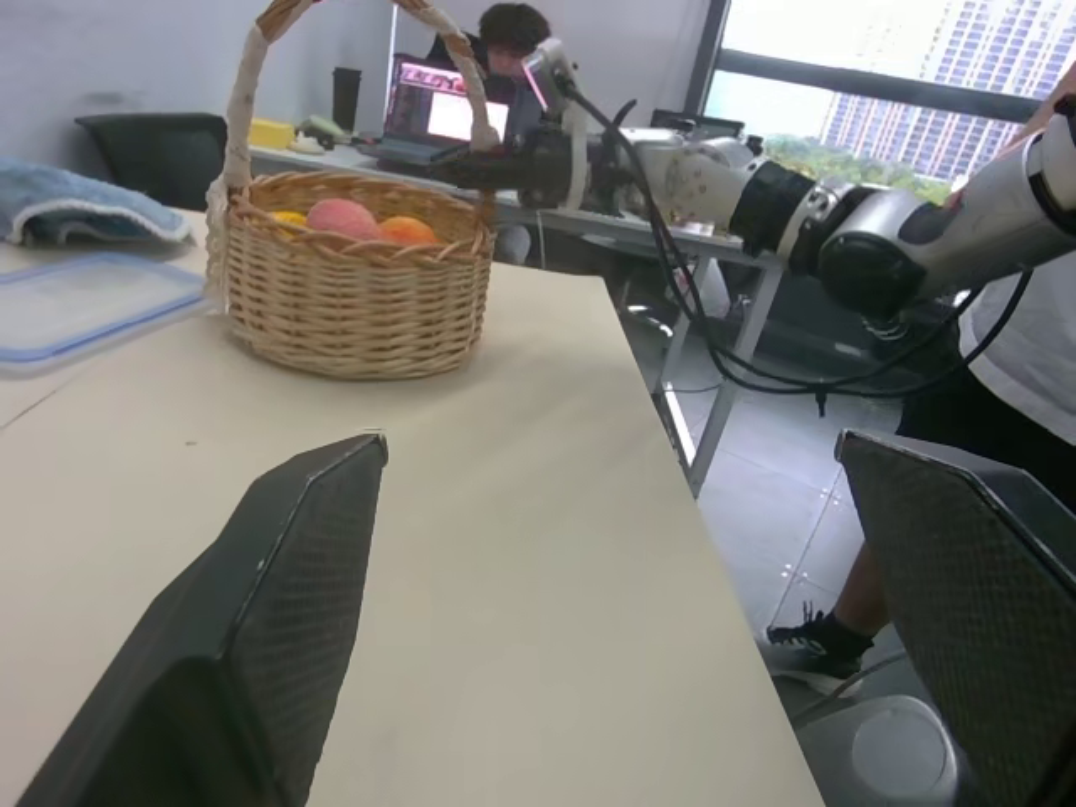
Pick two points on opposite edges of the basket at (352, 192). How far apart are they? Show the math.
True size ≈ 19.1 cm
Edge pixels: (222, 175), (492, 211)
Size in the image = √((492 - 222)² + (211 - 175)²) = 272 px
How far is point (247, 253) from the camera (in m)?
0.428
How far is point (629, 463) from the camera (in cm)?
44.2
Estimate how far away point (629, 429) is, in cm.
48.5
